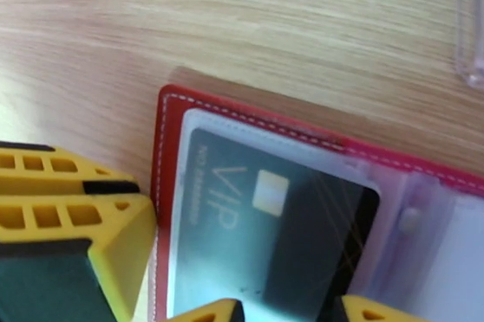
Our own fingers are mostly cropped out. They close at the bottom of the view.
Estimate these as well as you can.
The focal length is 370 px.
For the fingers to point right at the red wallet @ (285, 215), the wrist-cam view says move up.
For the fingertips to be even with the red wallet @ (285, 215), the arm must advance 1.7 cm.
